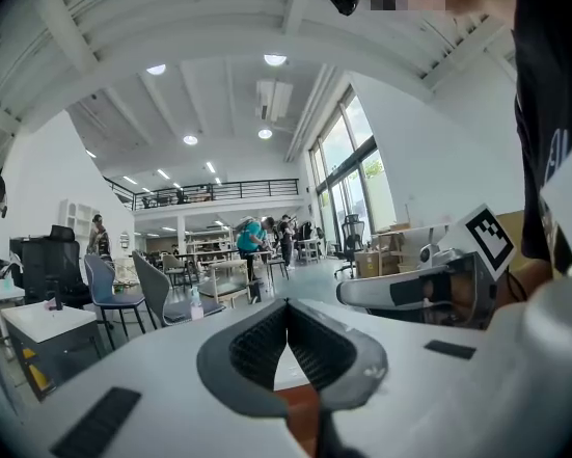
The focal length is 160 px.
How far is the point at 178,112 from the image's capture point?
4036mm

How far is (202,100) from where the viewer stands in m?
3.844

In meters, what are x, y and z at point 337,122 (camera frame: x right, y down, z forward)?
(1.505, -3.055, 3.833)

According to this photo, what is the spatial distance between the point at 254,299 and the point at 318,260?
179.88 inches

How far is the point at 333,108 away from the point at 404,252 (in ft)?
13.815

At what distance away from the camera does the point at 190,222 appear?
5.853m

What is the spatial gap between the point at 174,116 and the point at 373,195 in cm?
687.6

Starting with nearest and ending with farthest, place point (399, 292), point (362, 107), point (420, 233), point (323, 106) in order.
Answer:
point (399, 292) < point (420, 233) < point (362, 107) < point (323, 106)

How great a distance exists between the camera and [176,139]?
513.4cm

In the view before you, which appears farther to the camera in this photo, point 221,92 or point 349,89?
point 221,92

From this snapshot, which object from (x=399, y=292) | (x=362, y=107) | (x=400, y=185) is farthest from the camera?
(x=362, y=107)

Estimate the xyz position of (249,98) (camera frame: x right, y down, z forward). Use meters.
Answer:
(-1.153, -4.202, 4.042)

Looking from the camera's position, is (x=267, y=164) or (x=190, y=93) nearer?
(x=190, y=93)

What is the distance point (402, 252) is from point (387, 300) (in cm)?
248.8

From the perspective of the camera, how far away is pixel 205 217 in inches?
230.47

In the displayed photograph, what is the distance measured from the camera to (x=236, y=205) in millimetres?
5770

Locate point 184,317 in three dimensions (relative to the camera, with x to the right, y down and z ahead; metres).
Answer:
(-0.543, 0.482, 0.695)

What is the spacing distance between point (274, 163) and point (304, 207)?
2255 mm

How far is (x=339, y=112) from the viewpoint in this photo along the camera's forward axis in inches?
143.45

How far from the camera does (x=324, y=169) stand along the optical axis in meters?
4.954

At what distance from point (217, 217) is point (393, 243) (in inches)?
235.64

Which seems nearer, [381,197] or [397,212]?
[397,212]

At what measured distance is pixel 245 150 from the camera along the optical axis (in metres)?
5.959
